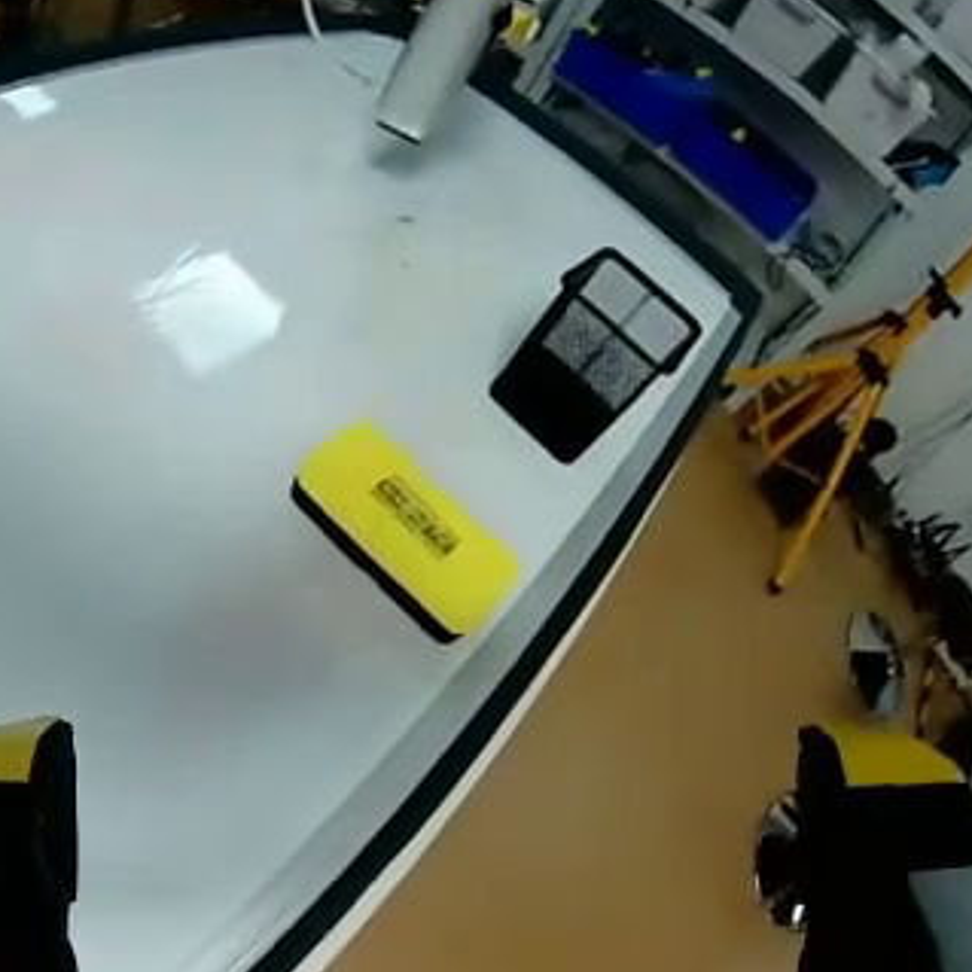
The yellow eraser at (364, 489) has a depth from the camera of 293 mm.
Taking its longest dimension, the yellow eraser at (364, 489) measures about 110 mm.
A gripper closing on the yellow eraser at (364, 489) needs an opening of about 53 mm.
